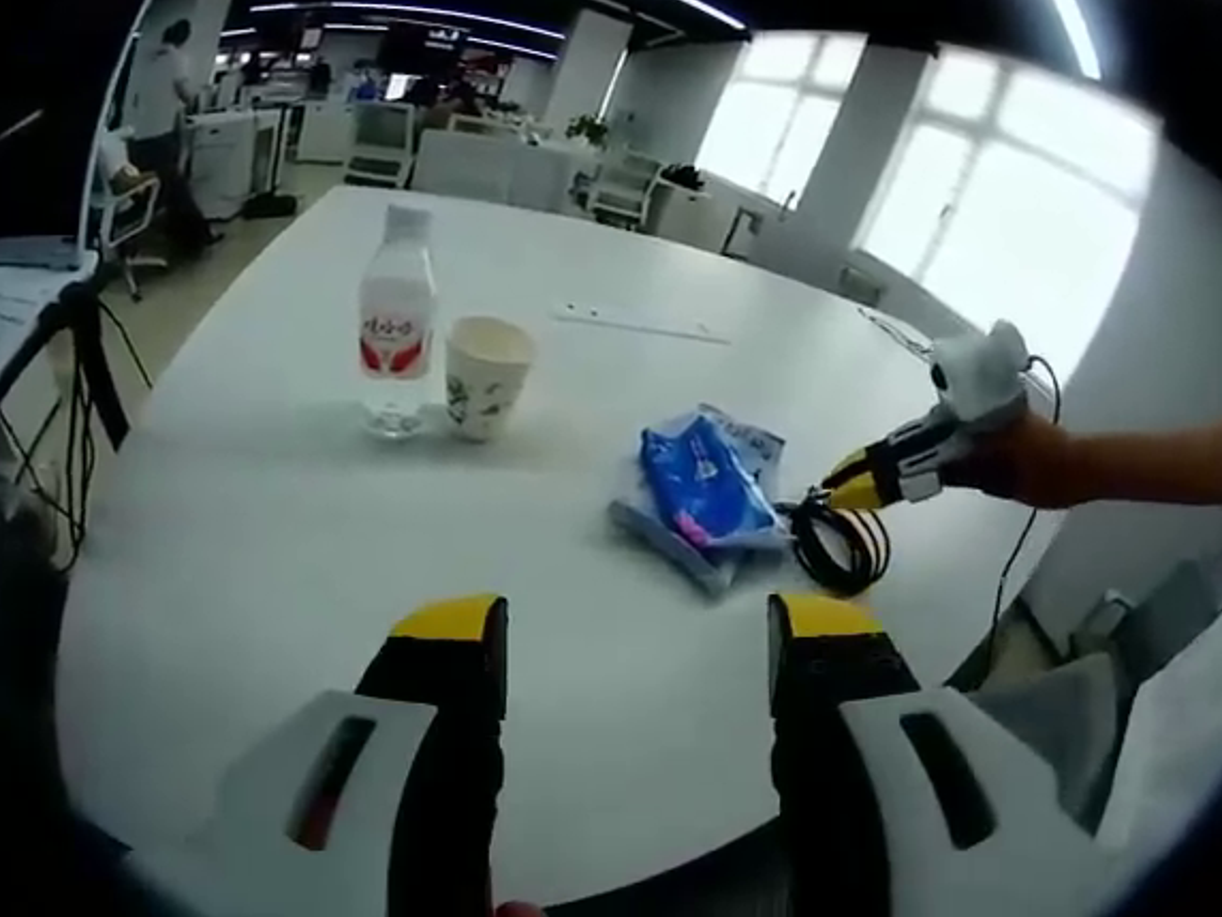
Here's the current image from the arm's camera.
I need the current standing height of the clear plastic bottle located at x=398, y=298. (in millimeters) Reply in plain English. I'd say 163 millimetres.
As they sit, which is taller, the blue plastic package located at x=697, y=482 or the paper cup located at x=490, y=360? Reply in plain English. It's the paper cup.
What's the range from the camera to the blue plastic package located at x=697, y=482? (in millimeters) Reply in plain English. Roughly 360 millimetres.
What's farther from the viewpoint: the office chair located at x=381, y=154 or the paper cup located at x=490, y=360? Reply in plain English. Looks like the office chair.
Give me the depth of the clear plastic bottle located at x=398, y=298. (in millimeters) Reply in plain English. Approximately 250 millimetres.
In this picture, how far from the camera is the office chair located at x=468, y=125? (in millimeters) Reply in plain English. About 2032 millimetres.
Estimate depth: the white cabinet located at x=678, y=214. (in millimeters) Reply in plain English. Somewhere near 3300 millimetres.
